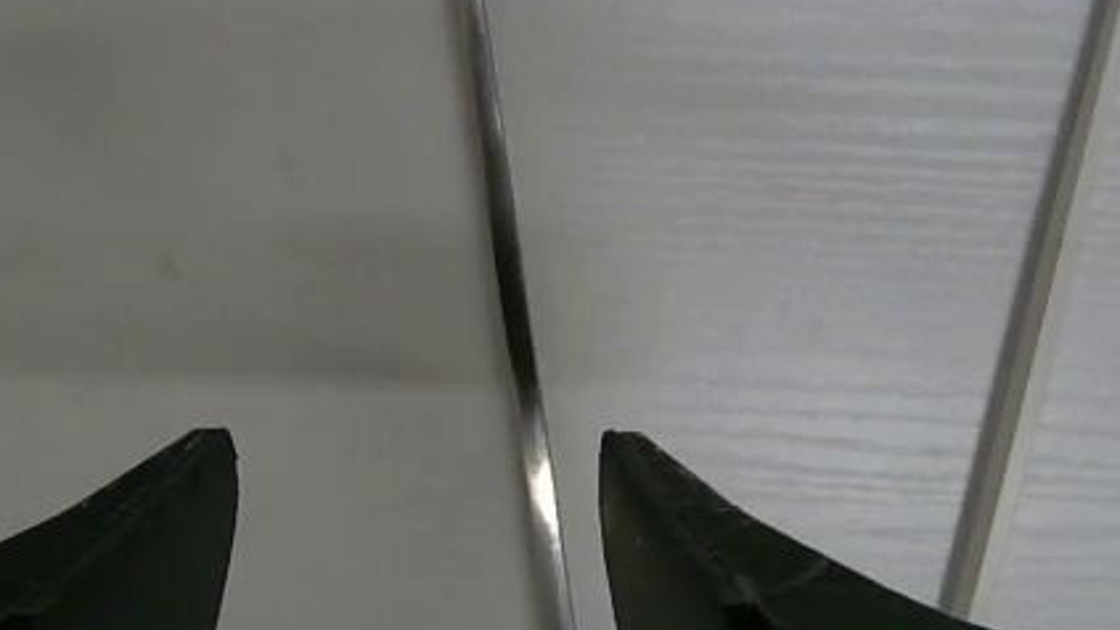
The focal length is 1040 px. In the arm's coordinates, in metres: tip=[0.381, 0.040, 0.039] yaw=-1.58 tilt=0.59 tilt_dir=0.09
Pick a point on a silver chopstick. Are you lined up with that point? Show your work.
Silver chopstick: pixel (507, 300)
Going straight down, the gripper lands at: (424, 391)
Offset right in the image ~ 0.014 m
Offset up in the image ~ 0.016 m
Image right, in the arm's axes = (cos(yaw), sin(yaw)) = (cos(-1.58), sin(-1.58)) = (-0.009, -1.000)
Image up, in the arm's axes = (-sin(yaw), cos(yaw)) = (1.000, -0.009)
Move = offset right * image right + offset up * image up = 0.014 * (-0.009, -1.000) + 0.016 * (1.000, -0.009) = (0.016, -0.014) m
Goal = tip + move = (0.381, 0.040) + (0.016, -0.014) = (0.397, 0.026) m
Length of the move = sqrt(0.016**2 + (-0.014)**2) = 0.021 m
Lined up (within 0.02 m)? 0.021 >= 0.02, so no
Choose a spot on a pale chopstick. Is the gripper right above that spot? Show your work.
Pale chopstick: pixel (1039, 300)
Going straight down, the gripper lands at: (424, 391)
Offset right in the image ~ 0.098 m
Offset up in the image ~ 0.017 m
Image right, in the arm's axes = (cos(yaw), sin(yaw)) = (cos(-1.58), sin(-1.58)) = (-0.009, -1.000)
Image up, in the arm's axes = (-sin(yaw), cos(yaw)) = (1.000, -0.009)
Move = offset right * image right + offset up * image up = 0.098 * (-0.009, -1.000) + 0.017 * (1.000, -0.009) = (0.016, -0.098) m
Goal = tip + move = (0.381, 0.040) + (0.016, -0.098) = (0.397, -0.058) m
Length of the move = sqrt(0.016**2 + (-0.098)**2) = 0.099 m
Lined up (within 0.02 m)? 0.099 >= 0.02, so no
